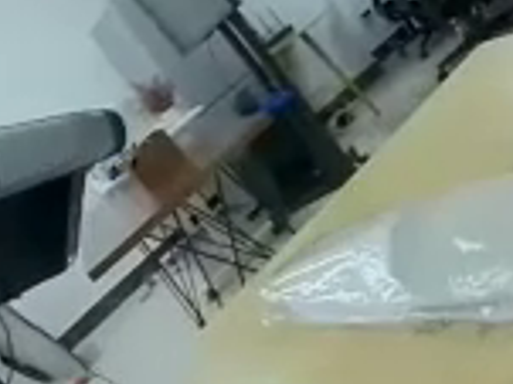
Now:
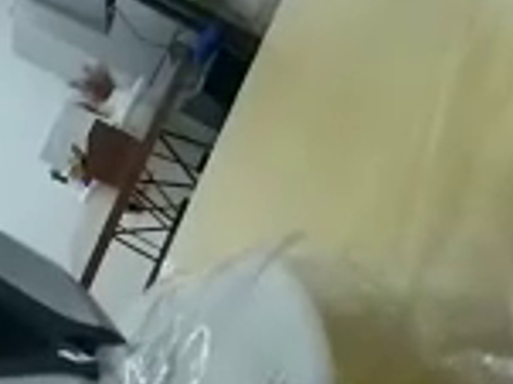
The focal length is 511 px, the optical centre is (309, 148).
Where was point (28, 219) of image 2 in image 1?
hidden
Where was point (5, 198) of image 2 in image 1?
hidden
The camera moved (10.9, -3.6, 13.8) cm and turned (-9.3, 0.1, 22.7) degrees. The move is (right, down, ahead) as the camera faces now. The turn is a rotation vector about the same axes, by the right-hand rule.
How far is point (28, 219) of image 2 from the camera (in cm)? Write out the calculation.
Match in image 1: hidden, so can't triangulate
Depth by eye ~ 282.9 cm
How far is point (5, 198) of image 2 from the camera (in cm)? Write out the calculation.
Match in image 1: hidden, so can't triangulate
Depth by eye ~ 277.8 cm
